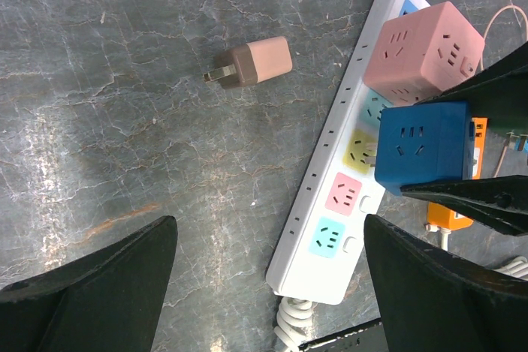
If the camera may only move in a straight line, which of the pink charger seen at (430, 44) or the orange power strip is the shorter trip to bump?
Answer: the pink charger
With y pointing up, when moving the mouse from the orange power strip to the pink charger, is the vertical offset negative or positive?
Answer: positive
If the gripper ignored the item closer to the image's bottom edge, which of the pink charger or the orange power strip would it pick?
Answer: the pink charger
